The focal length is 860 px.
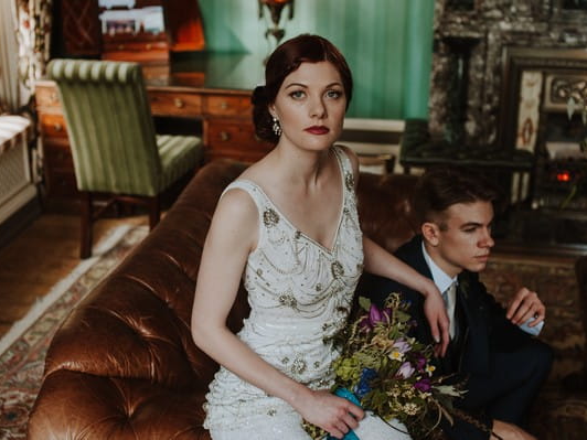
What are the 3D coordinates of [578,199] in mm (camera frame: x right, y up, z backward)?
(1660, 122, -4965)

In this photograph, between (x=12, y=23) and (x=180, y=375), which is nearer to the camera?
(x=180, y=375)

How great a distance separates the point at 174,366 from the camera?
2.16 m

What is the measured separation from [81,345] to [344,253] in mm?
653

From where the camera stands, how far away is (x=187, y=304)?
2356 mm

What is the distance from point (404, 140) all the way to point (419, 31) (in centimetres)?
87

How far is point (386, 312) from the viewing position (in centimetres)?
200

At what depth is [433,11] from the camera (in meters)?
5.26

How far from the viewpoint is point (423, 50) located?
5.35 m

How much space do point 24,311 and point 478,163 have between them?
7.71 feet

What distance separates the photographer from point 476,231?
2286 mm

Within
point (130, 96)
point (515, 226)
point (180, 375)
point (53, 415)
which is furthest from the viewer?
point (515, 226)

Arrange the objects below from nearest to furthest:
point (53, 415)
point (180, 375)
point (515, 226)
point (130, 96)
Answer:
1. point (53, 415)
2. point (180, 375)
3. point (130, 96)
4. point (515, 226)

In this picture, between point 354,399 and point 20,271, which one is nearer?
point 354,399

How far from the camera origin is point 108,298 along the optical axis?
85.7 inches

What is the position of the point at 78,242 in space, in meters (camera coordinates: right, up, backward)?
(-1.19, -0.12, -4.77)

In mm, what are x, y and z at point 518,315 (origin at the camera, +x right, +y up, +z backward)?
(622, -266, -2366)

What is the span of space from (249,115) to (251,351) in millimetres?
3063

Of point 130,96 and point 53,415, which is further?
point 130,96

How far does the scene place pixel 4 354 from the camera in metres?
3.58

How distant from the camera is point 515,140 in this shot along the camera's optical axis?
499 cm

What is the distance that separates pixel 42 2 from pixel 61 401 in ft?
11.7

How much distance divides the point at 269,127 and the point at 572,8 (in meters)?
3.20
